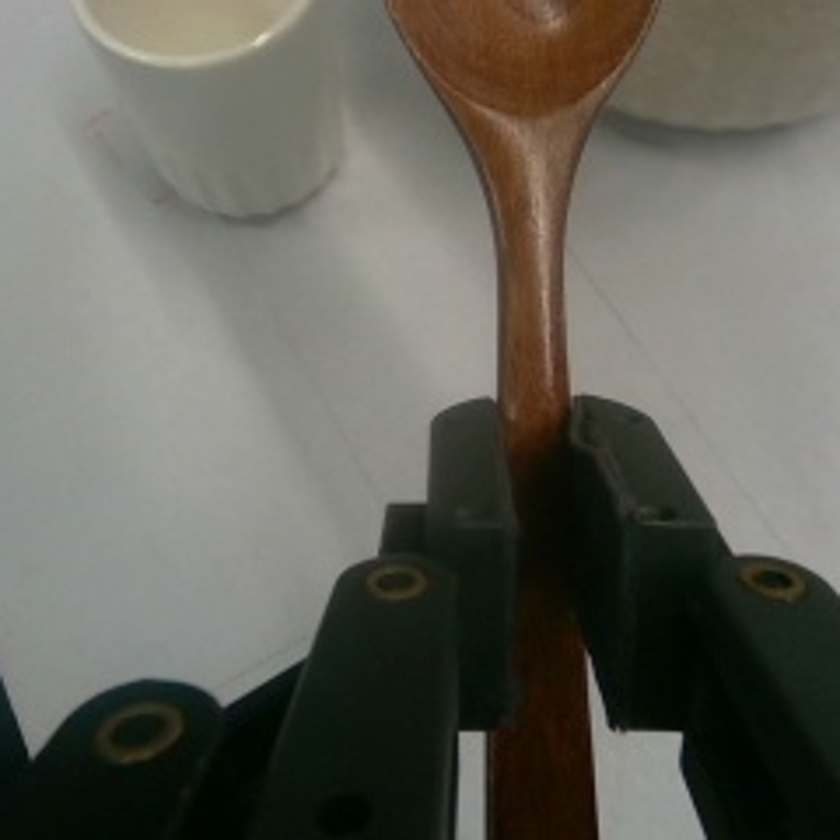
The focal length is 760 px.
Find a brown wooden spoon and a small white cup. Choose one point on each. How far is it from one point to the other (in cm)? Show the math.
Brown wooden spoon: at (523, 61), depth ≈ 9.2 cm
Small white cup: at (218, 64), depth ≈ 18.1 cm
Offset in the image plane ≈ 7.8 cm
Depth offset = 18.1 - 9.2 = 8.9 cm
Distance = sqrt(offset in the image plane^2 + depth offset^2) = sqrt(7.8^2 + 8.9^2) = 11.8 cm
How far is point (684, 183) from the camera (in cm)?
25.5
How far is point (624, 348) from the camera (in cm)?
23.5
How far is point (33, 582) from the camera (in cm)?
20.6
